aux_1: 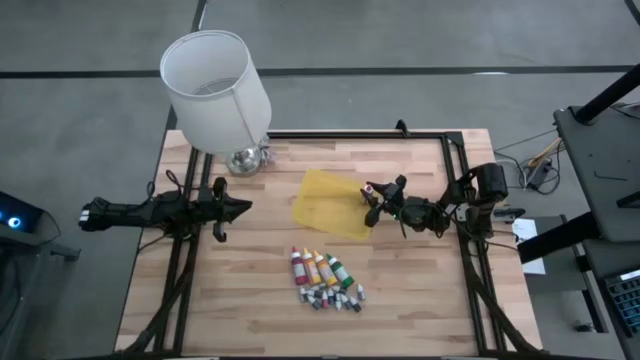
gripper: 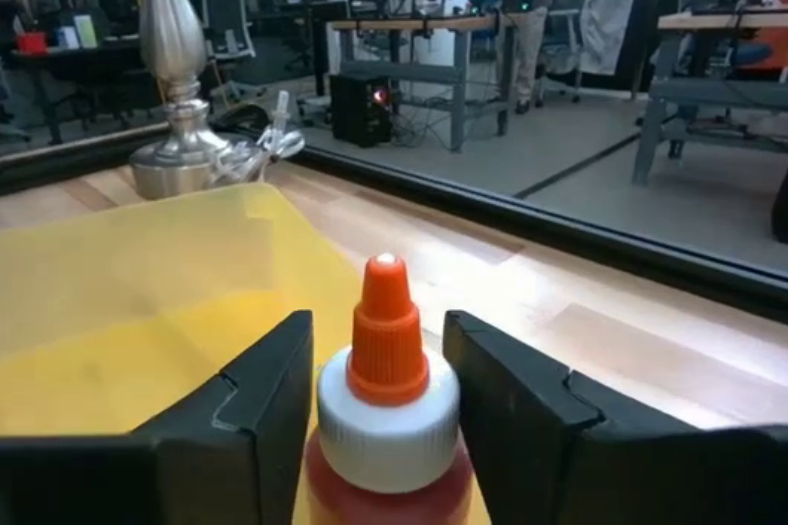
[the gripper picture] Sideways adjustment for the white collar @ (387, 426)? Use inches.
left 0.1
